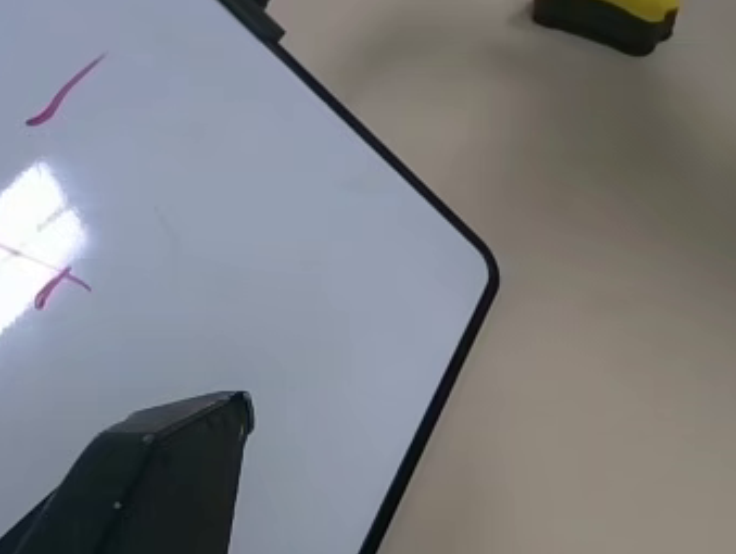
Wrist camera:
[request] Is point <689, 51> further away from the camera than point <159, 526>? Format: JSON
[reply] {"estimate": true}
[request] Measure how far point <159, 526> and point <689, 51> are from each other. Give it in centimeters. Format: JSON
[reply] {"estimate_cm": 38.7}
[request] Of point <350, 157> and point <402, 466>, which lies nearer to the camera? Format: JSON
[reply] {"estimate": "point <402, 466>"}
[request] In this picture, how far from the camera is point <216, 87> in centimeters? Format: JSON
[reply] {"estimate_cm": 22.9}
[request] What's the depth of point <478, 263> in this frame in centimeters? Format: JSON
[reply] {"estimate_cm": 26.2}
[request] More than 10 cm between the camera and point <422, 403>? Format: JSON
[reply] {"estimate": true}
